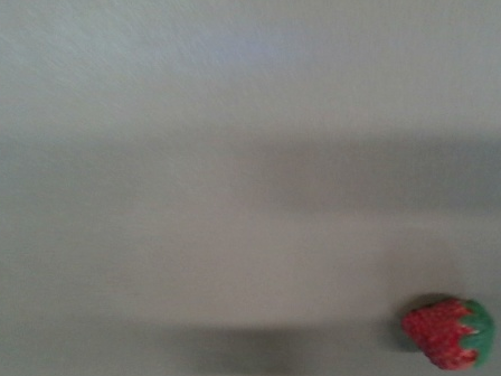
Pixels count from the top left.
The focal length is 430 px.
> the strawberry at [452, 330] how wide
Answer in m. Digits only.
0.03
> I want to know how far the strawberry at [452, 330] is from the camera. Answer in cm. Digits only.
18
